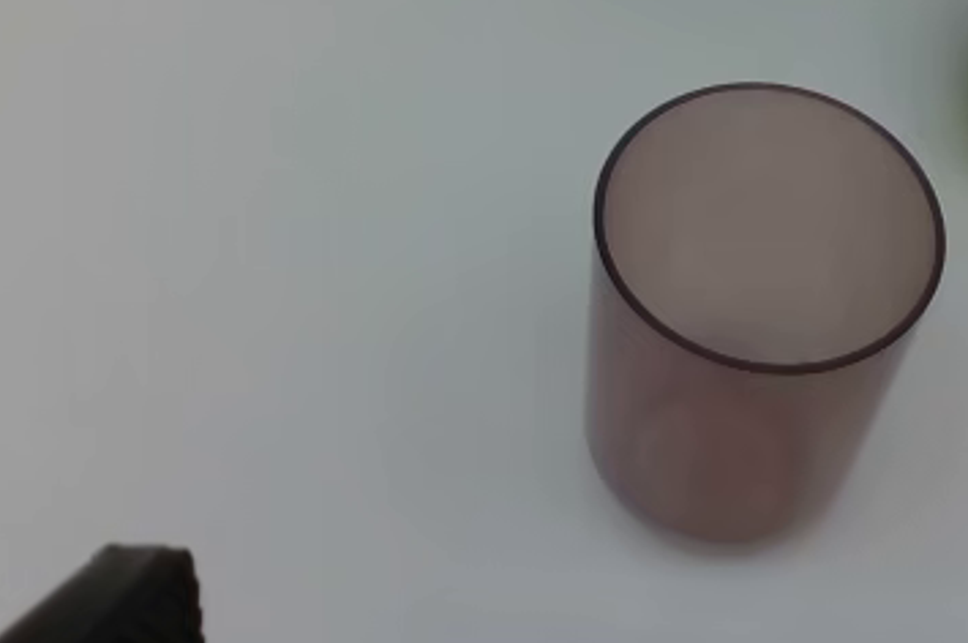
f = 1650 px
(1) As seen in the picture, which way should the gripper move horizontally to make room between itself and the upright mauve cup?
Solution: left
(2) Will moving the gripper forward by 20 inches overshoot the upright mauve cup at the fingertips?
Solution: yes
